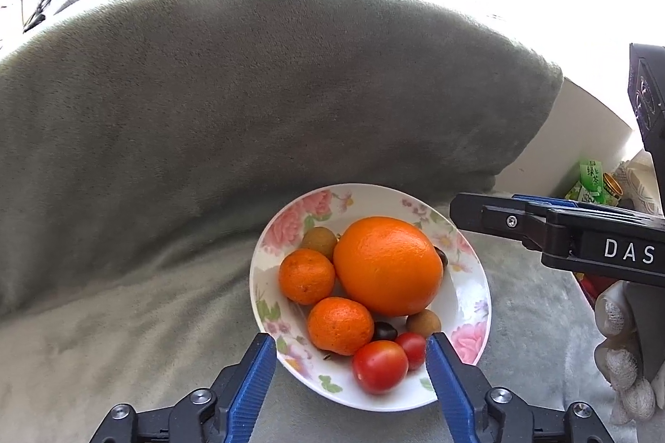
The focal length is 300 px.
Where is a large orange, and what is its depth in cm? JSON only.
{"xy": [387, 264], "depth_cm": 17.6}
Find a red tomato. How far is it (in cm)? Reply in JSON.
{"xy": [379, 365], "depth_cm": 15.7}
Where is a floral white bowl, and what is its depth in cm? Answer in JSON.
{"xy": [462, 303], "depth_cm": 21.9}
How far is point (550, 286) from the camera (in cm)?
28.0
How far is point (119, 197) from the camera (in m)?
0.15
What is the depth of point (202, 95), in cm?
13.4
